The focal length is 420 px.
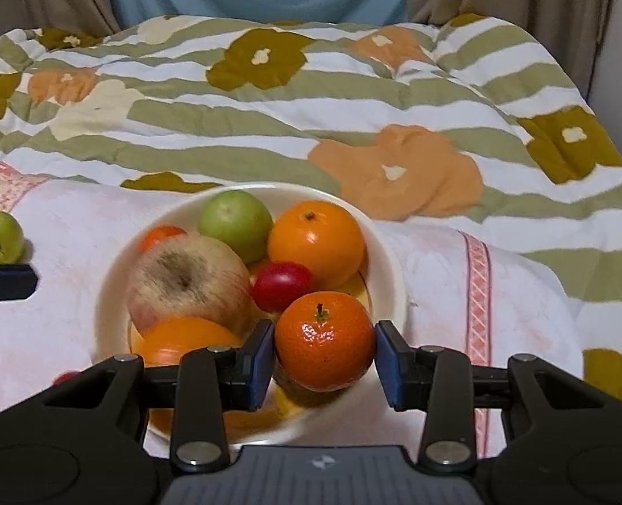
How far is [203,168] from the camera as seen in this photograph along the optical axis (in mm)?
709

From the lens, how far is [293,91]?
0.809 meters

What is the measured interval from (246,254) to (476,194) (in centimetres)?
44.7

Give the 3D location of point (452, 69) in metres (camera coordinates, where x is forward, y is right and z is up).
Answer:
(0.939, 0.350, 0.449)

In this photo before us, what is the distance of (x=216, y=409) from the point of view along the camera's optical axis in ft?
0.244

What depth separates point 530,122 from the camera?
75.8 cm

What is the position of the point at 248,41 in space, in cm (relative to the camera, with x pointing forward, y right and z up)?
(96.5, -16.1, 52.8)

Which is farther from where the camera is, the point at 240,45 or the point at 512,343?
the point at 240,45

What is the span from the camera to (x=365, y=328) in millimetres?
134

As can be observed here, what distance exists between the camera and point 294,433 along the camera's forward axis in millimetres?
191

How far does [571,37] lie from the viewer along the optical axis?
1.032 m

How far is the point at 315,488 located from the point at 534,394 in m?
0.049

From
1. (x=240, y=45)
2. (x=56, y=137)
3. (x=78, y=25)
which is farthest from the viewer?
(x=78, y=25)

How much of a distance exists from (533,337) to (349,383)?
17.3 cm

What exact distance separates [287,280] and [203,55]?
951 mm

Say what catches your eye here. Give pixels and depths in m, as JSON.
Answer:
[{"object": "mandarin", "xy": [324, 341], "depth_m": 0.129}, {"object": "plate", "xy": [387, 272], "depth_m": 0.264}]

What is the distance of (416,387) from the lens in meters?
0.098

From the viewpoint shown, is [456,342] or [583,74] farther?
[583,74]
